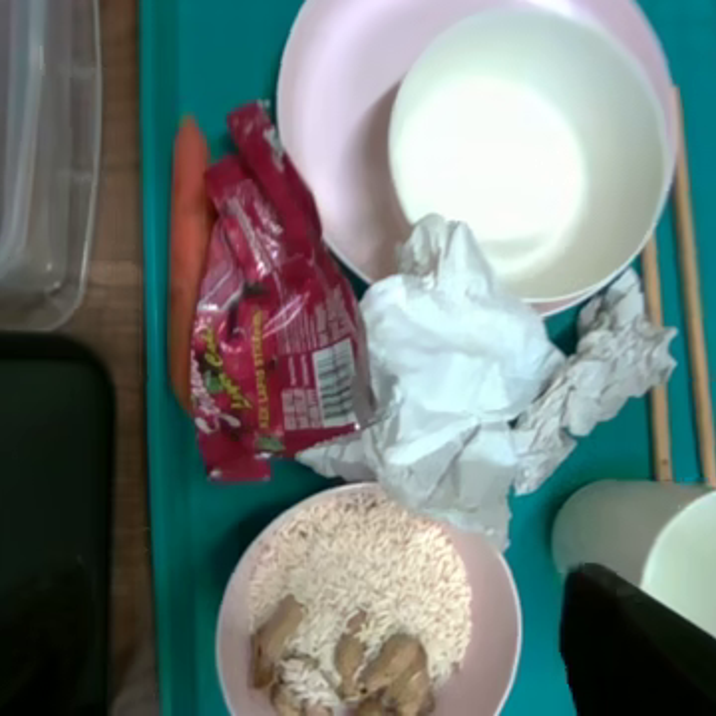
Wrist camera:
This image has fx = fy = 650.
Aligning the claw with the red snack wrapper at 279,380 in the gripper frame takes 2.0 centimetres left and 4.5 centimetres down.
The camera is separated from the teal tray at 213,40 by 28.9 centimetres.
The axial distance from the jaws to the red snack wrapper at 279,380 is 15.0 centimetres.
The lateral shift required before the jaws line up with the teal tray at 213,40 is 5.3 centimetres left.
